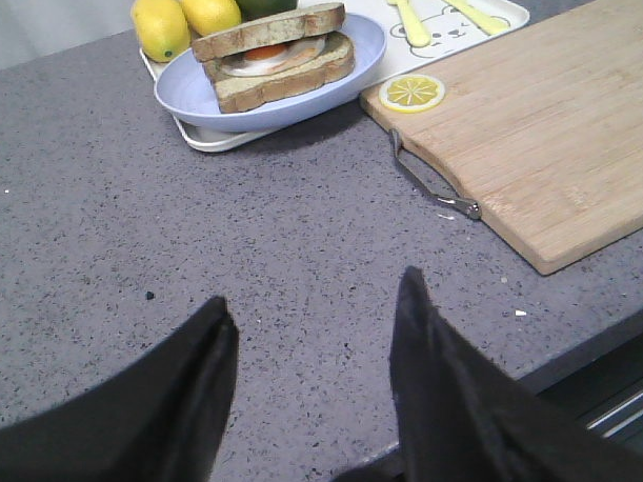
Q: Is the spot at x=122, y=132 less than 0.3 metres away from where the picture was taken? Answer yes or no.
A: No
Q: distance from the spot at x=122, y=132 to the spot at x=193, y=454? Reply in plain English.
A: In the real scene, the spot at x=122, y=132 and the spot at x=193, y=454 are separated by 0.478 metres, point to point.
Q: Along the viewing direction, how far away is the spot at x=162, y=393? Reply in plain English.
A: The distance from the camera to the spot at x=162, y=393 is 0.078 metres.
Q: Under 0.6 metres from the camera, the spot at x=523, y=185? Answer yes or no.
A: Yes
